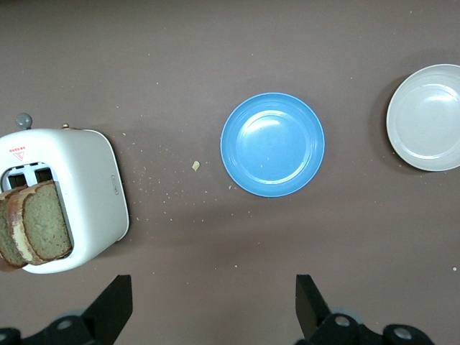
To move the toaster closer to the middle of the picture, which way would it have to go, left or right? right
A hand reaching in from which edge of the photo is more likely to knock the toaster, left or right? left
